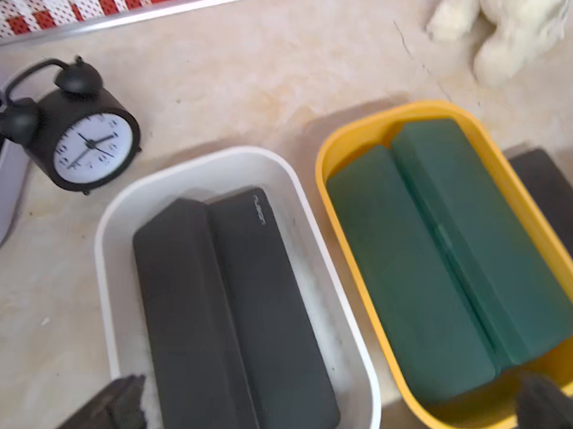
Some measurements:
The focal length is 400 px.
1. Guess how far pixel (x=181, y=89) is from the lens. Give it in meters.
It's roughly 0.464 meters from the lens.
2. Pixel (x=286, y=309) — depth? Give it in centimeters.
About 33.5 centimeters from the camera.
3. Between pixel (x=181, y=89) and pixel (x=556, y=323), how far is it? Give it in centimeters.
Around 41.9 centimeters, point to point.
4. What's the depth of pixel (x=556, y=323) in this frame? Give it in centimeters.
Approximately 28.5 centimeters.
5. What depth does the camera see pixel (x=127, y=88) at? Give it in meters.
I'd estimate 0.467 meters.
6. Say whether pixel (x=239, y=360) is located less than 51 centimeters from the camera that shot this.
Yes
